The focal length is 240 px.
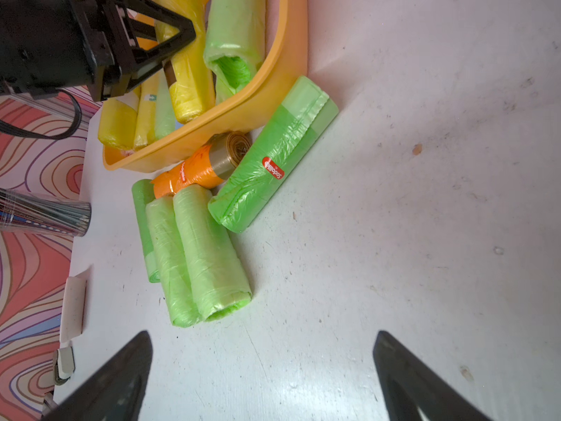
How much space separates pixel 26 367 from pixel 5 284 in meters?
0.197

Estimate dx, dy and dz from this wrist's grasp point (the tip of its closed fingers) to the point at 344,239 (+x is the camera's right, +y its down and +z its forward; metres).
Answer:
(0.060, -0.028, 0.111)

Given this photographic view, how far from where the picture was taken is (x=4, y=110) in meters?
0.563

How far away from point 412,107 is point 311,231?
123 millimetres

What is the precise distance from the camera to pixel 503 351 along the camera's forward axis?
14.6cm

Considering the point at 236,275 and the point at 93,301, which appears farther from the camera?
the point at 93,301

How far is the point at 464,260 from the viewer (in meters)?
0.162

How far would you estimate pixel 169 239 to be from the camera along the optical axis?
10.74 inches

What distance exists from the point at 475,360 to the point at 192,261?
22.9cm

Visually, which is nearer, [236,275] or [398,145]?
[398,145]

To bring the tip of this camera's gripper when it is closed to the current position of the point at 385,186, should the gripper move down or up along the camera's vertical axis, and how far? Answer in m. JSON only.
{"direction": "up", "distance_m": 0.068}

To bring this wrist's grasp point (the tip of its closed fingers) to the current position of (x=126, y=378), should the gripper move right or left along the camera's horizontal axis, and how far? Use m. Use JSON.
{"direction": "left", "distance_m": 0.043}

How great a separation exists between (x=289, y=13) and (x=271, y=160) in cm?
10.6

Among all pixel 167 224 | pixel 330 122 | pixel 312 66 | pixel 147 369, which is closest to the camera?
pixel 147 369

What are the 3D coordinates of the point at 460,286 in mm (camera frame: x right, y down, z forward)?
(114, 45, 161)

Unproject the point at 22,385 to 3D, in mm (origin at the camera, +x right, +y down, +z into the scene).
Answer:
(-617, 390, 513)

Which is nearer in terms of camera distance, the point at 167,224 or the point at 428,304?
the point at 428,304

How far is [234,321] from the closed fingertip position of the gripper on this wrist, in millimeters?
179

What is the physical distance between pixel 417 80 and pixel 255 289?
225mm

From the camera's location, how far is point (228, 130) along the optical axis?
25.6 centimetres

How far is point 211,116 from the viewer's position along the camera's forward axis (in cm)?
21.6

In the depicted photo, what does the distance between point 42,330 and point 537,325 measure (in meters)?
0.888

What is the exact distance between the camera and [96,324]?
0.441 m

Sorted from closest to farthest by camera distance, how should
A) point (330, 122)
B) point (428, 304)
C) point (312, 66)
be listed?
point (428, 304), point (330, 122), point (312, 66)

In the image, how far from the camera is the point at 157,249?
0.905 ft

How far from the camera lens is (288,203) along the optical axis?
0.795 ft

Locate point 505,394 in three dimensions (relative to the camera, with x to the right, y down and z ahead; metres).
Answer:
(0.125, 0.096, 0.143)
